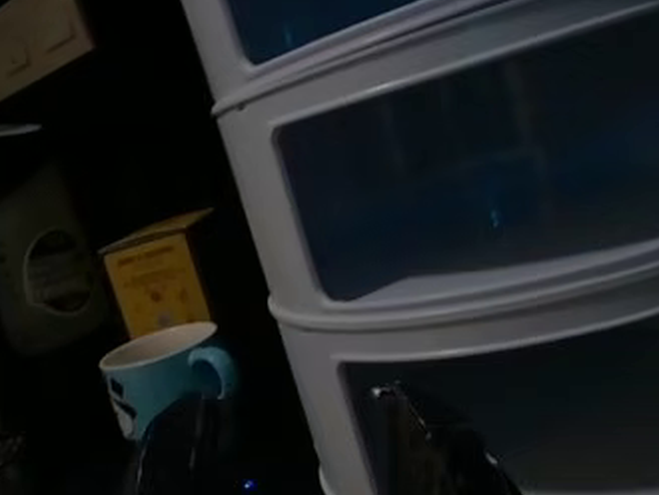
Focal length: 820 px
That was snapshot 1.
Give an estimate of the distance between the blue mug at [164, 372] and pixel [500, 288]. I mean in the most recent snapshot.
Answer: Roughly 27.3cm
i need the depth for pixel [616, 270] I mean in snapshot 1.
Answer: Roughly 29.2cm
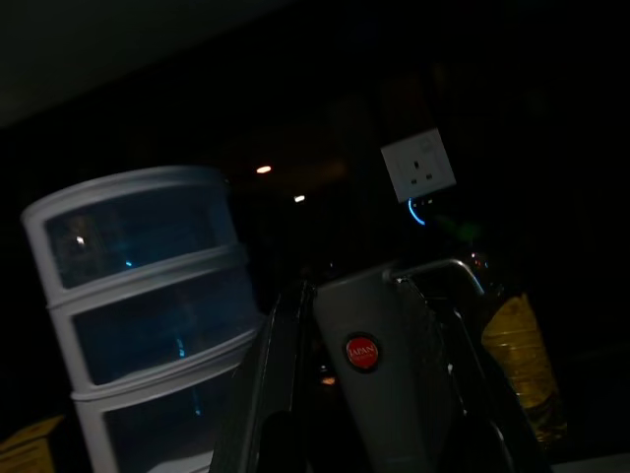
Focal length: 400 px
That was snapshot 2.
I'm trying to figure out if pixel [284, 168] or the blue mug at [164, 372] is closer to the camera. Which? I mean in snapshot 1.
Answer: Pixel [284, 168]
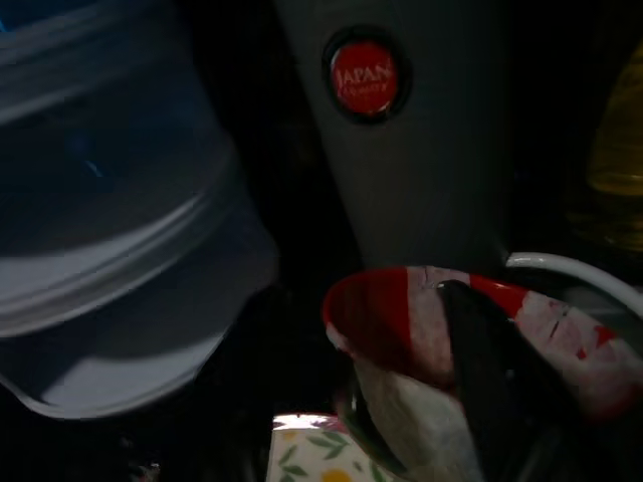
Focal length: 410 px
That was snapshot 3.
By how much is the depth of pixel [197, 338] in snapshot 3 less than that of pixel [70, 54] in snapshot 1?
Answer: 41.7cm
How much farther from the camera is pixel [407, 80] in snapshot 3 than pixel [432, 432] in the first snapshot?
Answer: 9.5cm
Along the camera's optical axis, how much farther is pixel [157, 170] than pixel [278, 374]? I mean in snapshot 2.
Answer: Roughly 35.7cm
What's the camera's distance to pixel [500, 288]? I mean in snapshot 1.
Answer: Roughly 30.2cm
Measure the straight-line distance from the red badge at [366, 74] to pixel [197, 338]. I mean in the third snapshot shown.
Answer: Roughly 21.0cm
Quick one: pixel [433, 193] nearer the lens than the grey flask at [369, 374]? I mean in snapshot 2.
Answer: No
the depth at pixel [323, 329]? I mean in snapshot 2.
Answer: Roughly 46.9cm
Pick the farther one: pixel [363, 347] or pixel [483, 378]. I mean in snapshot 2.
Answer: Pixel [363, 347]
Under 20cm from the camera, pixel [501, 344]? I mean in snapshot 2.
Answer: No
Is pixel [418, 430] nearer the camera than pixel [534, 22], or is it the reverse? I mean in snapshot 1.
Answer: Pixel [418, 430]
